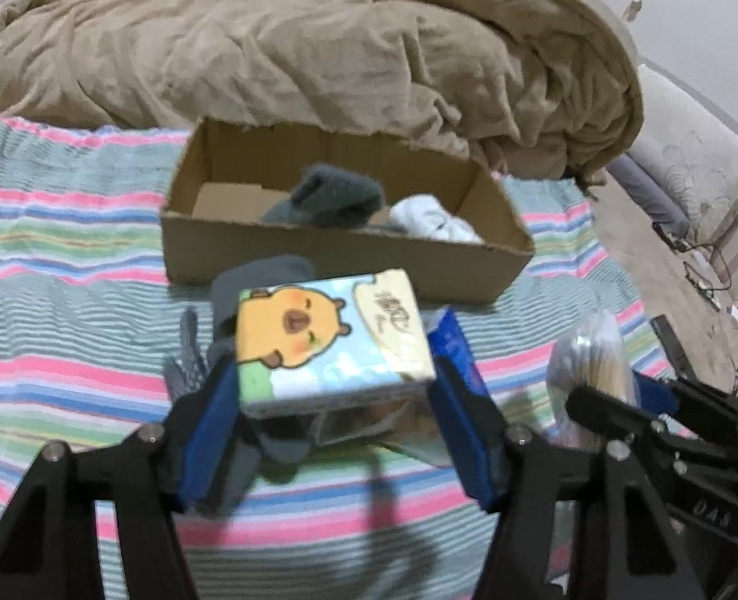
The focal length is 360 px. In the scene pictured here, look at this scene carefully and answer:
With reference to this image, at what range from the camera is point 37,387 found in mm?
129

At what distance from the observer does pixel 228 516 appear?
13.7cm

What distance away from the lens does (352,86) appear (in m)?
0.347

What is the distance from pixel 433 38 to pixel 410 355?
0.429m

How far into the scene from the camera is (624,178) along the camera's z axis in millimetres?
983

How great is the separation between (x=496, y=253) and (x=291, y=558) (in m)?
0.219

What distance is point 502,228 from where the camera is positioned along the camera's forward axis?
283 mm

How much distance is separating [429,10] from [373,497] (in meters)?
0.541

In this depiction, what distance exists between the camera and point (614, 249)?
0.584 m

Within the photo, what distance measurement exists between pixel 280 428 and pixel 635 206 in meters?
1.213

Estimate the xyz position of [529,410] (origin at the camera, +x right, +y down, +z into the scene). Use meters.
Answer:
(0.119, 0.082, 0.236)

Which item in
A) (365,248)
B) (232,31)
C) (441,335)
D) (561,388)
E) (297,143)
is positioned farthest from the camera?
(232,31)

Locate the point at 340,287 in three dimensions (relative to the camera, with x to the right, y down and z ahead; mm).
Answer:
(-10, -4, 127)

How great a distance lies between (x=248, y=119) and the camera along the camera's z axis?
13.71 inches

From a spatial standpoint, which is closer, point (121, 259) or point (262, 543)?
point (262, 543)

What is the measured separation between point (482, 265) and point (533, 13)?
0.393 metres

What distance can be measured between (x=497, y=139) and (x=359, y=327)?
0.463m

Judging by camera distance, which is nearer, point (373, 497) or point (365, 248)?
point (373, 497)

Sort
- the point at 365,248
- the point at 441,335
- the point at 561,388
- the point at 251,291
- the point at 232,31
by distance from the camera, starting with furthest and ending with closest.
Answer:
the point at 232,31, the point at 365,248, the point at 441,335, the point at 561,388, the point at 251,291

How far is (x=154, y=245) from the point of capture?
24.1 centimetres

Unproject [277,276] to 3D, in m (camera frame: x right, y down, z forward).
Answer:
(-0.038, -0.010, 0.147)

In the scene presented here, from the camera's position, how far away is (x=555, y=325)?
11.82 inches

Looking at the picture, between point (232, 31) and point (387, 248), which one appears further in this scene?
point (232, 31)
